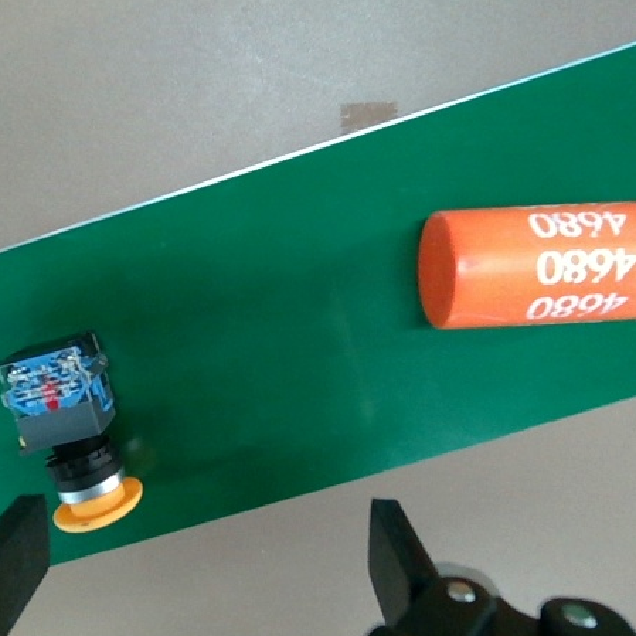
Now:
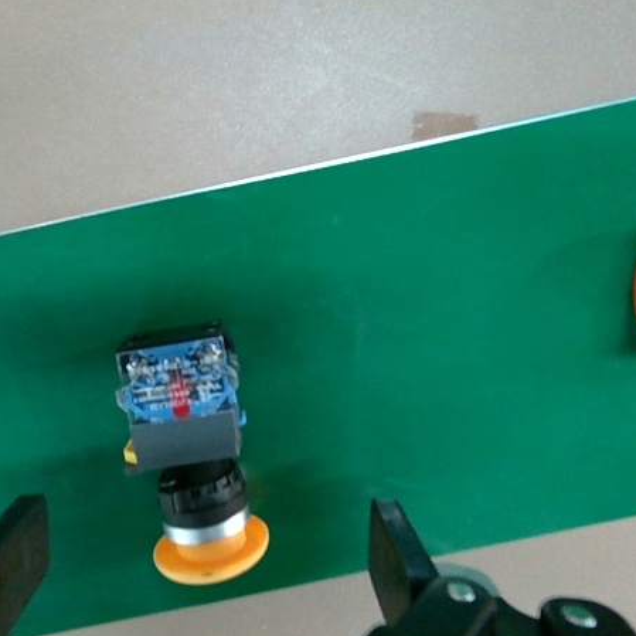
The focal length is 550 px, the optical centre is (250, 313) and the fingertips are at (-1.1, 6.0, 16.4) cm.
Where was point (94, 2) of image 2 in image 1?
[59, 43]
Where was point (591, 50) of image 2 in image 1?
[490, 34]
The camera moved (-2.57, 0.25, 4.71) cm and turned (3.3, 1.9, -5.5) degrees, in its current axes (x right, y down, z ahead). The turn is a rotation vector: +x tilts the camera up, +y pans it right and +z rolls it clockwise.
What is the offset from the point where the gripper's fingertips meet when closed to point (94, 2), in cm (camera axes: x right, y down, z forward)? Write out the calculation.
Match in image 1: (59, 43)
Lens distortion: small
Corrected for the turn = (59, 43) rotated by (-3.3, -1.9, 5.5) degrees = (69, 61)
Parallax in y = 61 - 2 = 59 px
Pixels from centre = 61 - 313 = -252 px
Depth = (focal length * move down - pixels from centre * move ahead) / parallax = (550 * 0.25 - (-252) * 4.71) / 59 = (137.5 - (-1186.92)) / 59 = 1324.42 / 59 = 22.4 cm
Right of the camera ~ -6.5 cm
Down from the camera ~ -12.8 cm
Offset = (right, down, depth) - fingertips = (-6.5, -12.8, 22.4) - (-1.1, 6.0, 16.4) = (-5.4, -18.8, 6.0) cm
Would closing now pinch that exact spot? no
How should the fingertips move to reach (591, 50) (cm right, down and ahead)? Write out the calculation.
Match in image 1: (490, 34)
Lens distortion: small
Corrected for the turn = (490, 34) rotated by (-3.3, -1.9, 5.5) degrees = (486, 98)
Parallax in x = 486 - 591 = -105 px
Pixels from centre = 486 - 250 = 236 px
Depth = (focal length * move right - pixels from centre * move ahead) / parallax = (550 * (-2.57) - 236 * 4.71) / (-105) = (-1413.5 - 1111.56) / (-105) = -2525.06 / (-105) = 24.0 cm
Right of the camera ~ 15.1 cm
Down from the camera ~ -11.7 cm
Offset = (right, down, depth) - fingertips = (15.1, -11.7, 24.0) - (-1.1, 6.0, 16.4) = (16.2, -17.7, 7.6) cm
Would closing now pinch that exact spot? no
